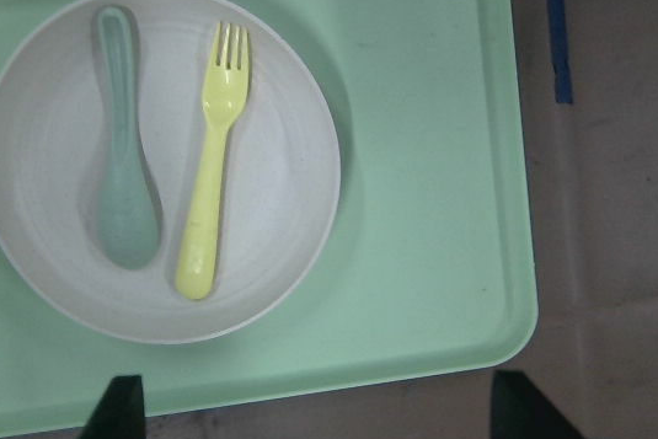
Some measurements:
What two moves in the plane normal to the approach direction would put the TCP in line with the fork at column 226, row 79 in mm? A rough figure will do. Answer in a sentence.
The sideways and vertical offset from the gripper's axis to the fork is 39 mm left and 99 mm up.
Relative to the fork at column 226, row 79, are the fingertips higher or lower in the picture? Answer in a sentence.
In the picture, the fingertips appear lower than the fork at column 226, row 79.
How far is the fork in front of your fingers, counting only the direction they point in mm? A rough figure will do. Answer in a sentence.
The approach depth from the fingertips to the fork is about 170 mm.
